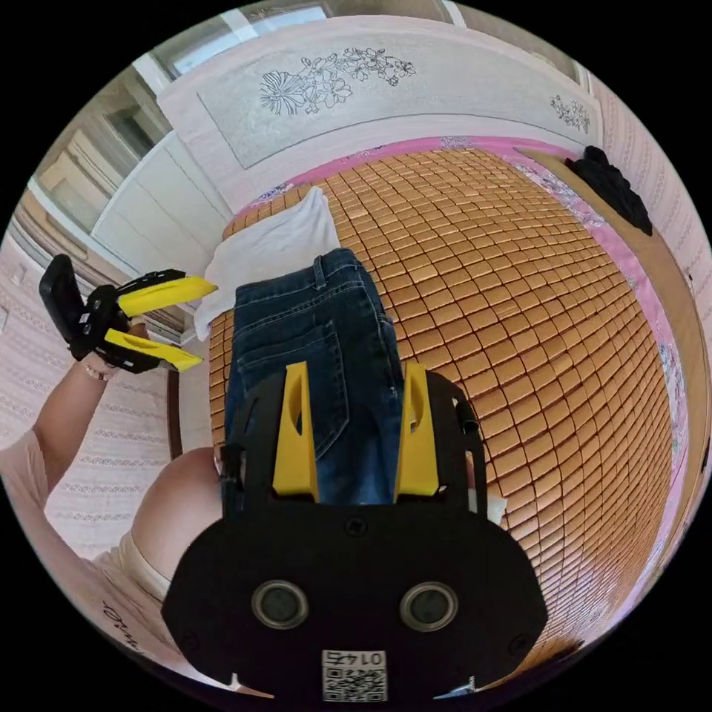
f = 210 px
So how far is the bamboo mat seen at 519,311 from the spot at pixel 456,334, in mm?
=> roughly 118 mm
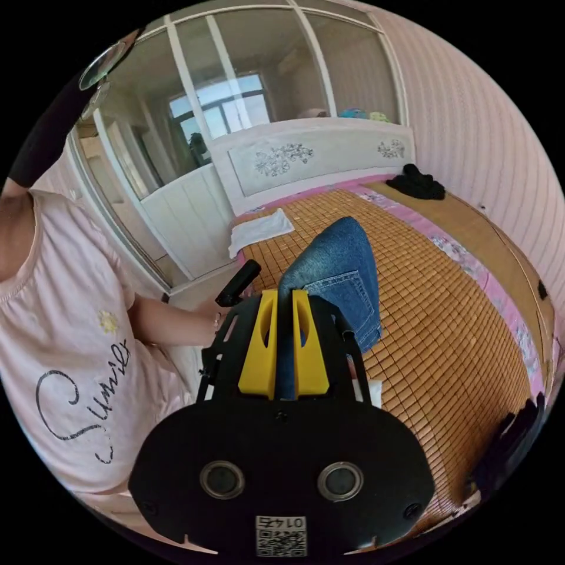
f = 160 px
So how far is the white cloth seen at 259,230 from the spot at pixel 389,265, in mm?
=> roughly 648 mm
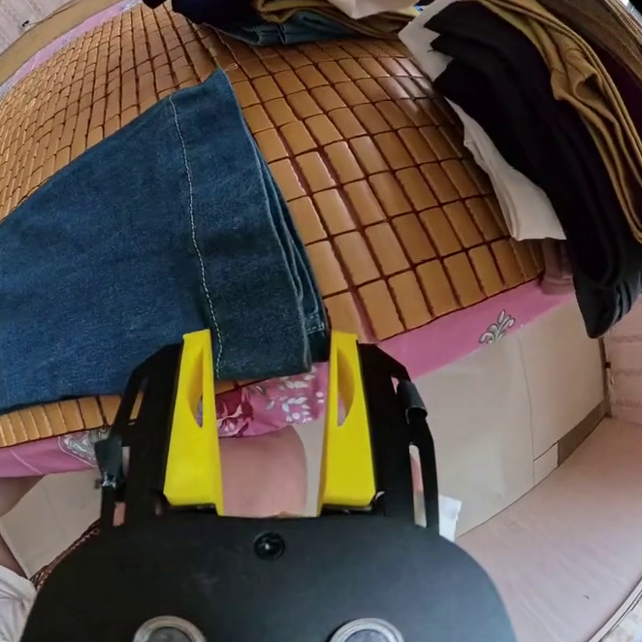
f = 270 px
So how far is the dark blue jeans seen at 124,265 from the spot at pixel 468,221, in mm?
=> roughly 269 mm
